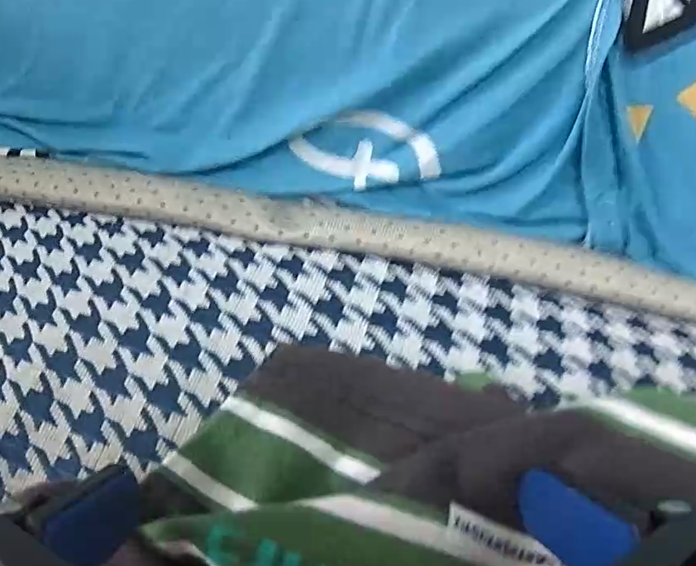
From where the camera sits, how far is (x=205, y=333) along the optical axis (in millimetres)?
256

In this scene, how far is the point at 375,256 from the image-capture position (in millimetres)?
303

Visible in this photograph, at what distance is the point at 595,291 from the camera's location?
0.287 metres

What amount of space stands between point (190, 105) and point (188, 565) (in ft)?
0.790

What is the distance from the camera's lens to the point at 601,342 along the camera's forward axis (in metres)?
0.269

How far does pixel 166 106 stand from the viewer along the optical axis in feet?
1.042

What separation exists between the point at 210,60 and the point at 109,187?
8.6 centimetres

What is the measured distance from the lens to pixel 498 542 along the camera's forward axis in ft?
0.479

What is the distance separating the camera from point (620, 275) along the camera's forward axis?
0.287 meters

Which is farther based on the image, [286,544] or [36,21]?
[36,21]

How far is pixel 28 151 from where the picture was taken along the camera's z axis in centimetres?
33.2

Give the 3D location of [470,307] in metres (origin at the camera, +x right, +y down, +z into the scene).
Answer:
(0.057, 0.011, 0.280)

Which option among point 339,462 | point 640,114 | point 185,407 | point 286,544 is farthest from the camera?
point 640,114

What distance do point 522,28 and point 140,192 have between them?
0.687ft

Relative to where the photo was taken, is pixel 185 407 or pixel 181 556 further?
pixel 185 407

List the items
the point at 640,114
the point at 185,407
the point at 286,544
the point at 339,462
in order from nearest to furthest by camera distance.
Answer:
the point at 286,544
the point at 339,462
the point at 185,407
the point at 640,114

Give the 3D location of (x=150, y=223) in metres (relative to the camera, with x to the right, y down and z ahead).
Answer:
(-0.104, -0.032, 0.311)

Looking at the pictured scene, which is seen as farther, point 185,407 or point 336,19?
point 336,19

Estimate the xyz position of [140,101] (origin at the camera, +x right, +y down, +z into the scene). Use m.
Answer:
(-0.114, -0.102, 0.319)

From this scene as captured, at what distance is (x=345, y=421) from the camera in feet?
0.623

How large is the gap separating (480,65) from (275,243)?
13.3 cm

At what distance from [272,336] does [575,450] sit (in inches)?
5.53

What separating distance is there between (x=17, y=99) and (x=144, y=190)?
117 millimetres
